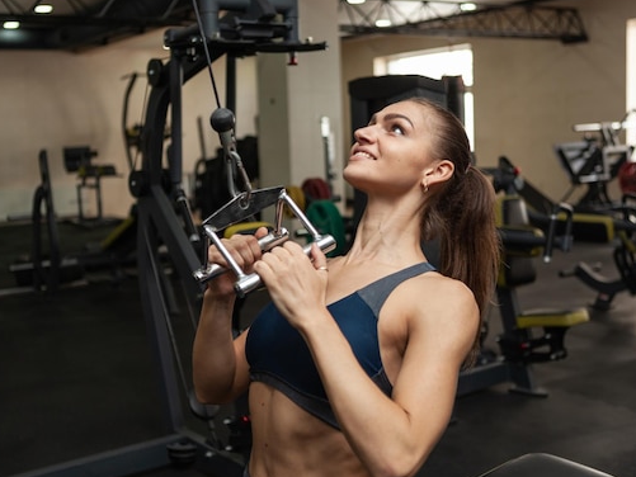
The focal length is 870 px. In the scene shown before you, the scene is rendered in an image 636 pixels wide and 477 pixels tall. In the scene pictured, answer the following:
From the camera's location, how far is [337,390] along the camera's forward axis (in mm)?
969

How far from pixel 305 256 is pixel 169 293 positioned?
372 centimetres

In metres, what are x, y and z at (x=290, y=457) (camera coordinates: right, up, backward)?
(-0.04, -0.29, -1.16)

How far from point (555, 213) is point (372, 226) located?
2840mm

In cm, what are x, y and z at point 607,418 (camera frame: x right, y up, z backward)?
(113, -70, -339)

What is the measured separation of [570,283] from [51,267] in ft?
12.5

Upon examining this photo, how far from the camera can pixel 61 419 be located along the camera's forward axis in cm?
355

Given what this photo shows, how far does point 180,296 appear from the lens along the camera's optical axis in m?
6.24

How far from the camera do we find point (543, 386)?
383 cm

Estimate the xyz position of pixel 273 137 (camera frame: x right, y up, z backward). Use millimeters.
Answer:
(-411, 932, -7995)

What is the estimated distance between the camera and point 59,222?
12.0m

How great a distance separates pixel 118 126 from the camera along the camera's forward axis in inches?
506

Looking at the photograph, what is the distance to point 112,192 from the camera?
506 inches

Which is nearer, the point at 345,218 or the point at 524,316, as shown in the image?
the point at 524,316

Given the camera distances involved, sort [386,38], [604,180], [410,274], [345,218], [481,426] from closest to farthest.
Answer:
[410,274], [481,426], [345,218], [604,180], [386,38]

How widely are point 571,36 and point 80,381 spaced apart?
8057 millimetres

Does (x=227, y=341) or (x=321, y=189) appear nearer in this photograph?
(x=227, y=341)

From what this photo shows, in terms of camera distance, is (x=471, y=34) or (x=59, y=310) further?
(x=471, y=34)

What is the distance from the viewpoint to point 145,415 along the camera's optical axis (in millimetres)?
3574

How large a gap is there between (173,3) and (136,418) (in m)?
5.23

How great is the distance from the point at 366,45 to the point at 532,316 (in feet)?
33.5

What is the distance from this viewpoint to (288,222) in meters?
6.84

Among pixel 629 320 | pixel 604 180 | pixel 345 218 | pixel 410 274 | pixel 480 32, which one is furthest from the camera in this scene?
pixel 480 32
